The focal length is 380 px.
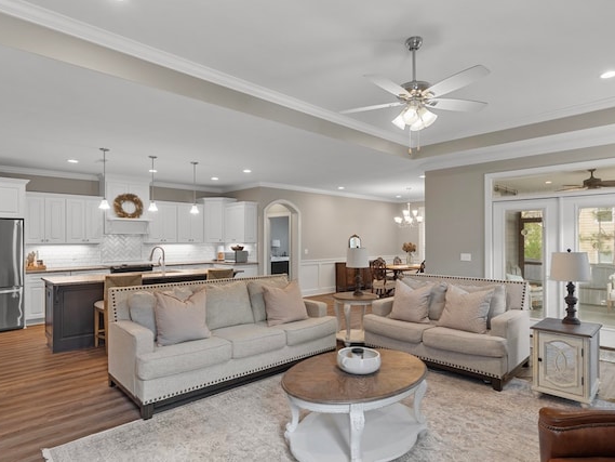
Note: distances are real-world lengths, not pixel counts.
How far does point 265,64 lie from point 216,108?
68 centimetres

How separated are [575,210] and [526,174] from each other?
0.76 m

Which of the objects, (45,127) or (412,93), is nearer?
(412,93)

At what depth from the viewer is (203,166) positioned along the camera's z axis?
6.60 m

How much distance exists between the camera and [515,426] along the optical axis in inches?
109

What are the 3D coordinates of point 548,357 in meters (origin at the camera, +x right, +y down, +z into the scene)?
(2.05, 1.08, 3.23)

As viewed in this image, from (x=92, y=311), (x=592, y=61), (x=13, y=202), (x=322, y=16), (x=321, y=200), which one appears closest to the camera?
(x=322, y=16)

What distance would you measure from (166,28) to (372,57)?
1604 millimetres

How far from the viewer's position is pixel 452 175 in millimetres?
6015

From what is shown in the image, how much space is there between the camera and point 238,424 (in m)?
2.86

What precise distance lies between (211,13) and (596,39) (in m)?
2.86

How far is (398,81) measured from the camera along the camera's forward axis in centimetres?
365

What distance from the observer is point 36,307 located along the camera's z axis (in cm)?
642

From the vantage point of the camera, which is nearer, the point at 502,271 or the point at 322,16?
the point at 322,16

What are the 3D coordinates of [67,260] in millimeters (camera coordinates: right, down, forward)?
(-4518, 551, 7299)

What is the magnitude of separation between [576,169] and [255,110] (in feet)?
13.4

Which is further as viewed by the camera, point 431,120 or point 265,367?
point 265,367

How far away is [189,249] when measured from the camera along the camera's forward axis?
29.2 ft

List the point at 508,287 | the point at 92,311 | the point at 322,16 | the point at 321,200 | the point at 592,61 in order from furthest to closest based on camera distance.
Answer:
the point at 321,200, the point at 92,311, the point at 508,287, the point at 592,61, the point at 322,16

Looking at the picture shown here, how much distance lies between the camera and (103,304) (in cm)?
481

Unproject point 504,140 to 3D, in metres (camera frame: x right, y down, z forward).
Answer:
(2.57, -1.18, 4.96)

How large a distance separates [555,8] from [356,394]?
282cm

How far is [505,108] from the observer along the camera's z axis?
4.36 metres
